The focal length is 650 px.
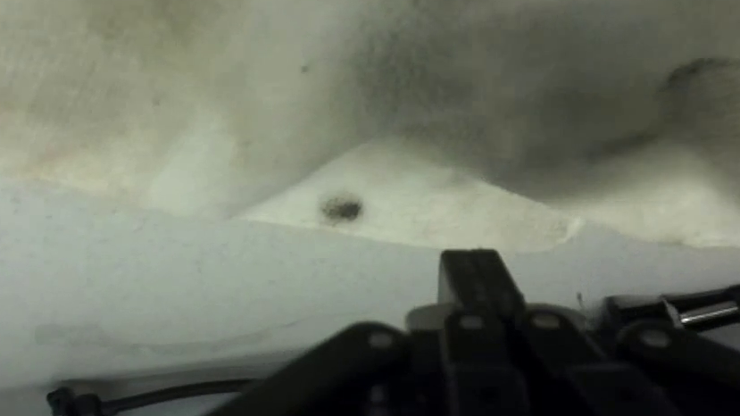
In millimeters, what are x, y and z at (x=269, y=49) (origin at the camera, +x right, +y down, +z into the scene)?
(-21, -33, 137)

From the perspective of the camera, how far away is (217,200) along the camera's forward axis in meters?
0.194

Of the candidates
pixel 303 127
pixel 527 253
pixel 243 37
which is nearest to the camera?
pixel 243 37

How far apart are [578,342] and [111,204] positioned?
148 millimetres

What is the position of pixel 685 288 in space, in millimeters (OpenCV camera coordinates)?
(181, 47, 384)

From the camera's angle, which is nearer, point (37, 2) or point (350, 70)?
point (37, 2)

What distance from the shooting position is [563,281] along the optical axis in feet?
1.141

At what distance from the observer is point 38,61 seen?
13.3cm

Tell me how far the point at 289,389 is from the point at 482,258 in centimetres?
7.2

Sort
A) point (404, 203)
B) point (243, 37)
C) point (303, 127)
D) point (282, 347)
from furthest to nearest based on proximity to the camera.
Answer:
point (282, 347), point (404, 203), point (303, 127), point (243, 37)

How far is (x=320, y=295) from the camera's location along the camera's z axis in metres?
0.332

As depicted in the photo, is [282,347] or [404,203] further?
[282,347]

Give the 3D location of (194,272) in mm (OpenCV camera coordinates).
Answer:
(-76, 28, 279)

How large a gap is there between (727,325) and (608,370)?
0.346 metres

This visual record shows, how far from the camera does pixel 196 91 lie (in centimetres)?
15.0

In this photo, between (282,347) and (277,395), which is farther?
(282,347)

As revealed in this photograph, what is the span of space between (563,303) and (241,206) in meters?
0.255

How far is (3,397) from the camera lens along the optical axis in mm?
558

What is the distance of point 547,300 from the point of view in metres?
0.383

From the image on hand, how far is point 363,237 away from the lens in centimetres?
25.5

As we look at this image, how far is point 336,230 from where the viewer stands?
0.777 feet

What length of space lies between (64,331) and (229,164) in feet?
0.792

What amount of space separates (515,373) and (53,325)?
0.313m
